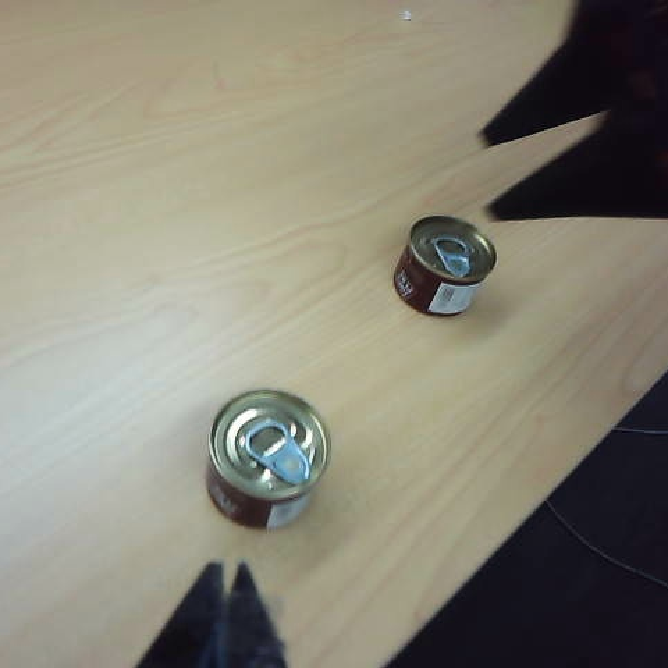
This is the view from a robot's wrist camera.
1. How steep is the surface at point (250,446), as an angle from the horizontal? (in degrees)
5
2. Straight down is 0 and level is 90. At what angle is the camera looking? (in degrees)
42
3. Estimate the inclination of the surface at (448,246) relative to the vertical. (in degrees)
86
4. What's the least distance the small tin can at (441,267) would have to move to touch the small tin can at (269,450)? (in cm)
12.9
